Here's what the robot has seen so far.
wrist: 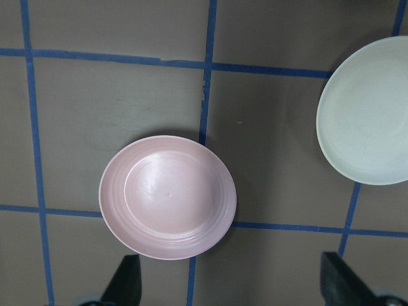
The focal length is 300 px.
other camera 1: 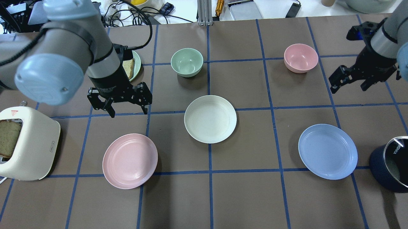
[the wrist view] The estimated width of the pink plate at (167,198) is 20.3 cm.
